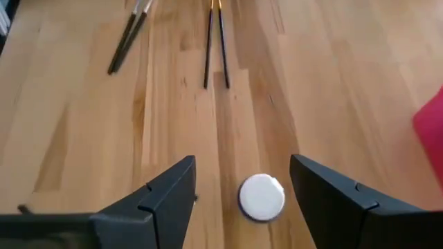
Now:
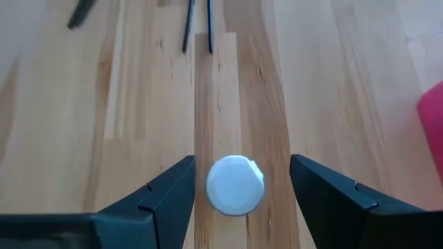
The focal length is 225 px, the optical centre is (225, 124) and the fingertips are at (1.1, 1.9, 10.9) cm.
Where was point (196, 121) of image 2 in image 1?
[219, 146]
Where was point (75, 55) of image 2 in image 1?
[113, 96]
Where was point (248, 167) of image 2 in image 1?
[271, 183]
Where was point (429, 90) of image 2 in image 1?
[423, 107]
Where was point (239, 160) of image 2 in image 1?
[263, 178]
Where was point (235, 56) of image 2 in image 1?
[249, 88]
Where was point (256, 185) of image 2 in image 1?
[278, 196]
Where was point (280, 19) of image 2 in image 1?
[285, 55]
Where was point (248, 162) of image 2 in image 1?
[270, 179]
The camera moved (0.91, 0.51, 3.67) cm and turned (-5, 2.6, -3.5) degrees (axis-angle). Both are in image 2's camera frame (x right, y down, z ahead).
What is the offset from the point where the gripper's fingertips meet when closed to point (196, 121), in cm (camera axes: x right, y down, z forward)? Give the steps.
Match in image 1: (219, 146)
Lens distortion: small
Without the rotation = (219, 146) rotated by (5, -2.6, 3.5) degrees = (208, 126)
Disparity in x = 208 - 196 = 12 px
Pixels from centre = 208 - 225 = -17 px
Depth = (focal length · move right - pixels from centre · move ahead) / disparity = (225 · 0.91 - (-17) · 3.67) / 12 = (204.75 - (-62.39)) / 12 = 267.14 / 12 = 22.3 cm
Right of the camera = (x - centre x) · depth / focal length = (196 - 225) · 22.3 / 225 = -2.9 cm
Down from the camera = (y - centre y) · depth / focal length = (121 - 124) · 22.3 / 225 = -0.3 cm
Offset = (right, down, depth) - fingertips = (-2.9, -0.3, 22.3) - (1.1, 1.9, 10.9) = (-4.0, -2.2, 11.4) cm
Between the fingers? no
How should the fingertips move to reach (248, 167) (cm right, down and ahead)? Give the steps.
Match in image 1: (271, 183)
Lens distortion: small
Without the rotation = (271, 183) rotated by (5, -2.6, 3.5) degrees = (257, 164)
Disparity in x = 257 - 248 = 9 px, too small to triangulate
Depth ≈ 10.6 cm
Right of the camera = (x - centre x) · depth / focal length = (248 - 225) · 10.6 / 225 = 1.1 cm
Down from the camera = (y - centre y) · depth / focal length = (167 - 124) · 10.6 / 225 = 2.0 cm
Offset = (right, down, depth) - fingertips = (1.1, 2.0, 10.6) - (1.1, 1.9, 10.9) = (0.0, 0.1, -0.3) cm
Between the fingers? yes
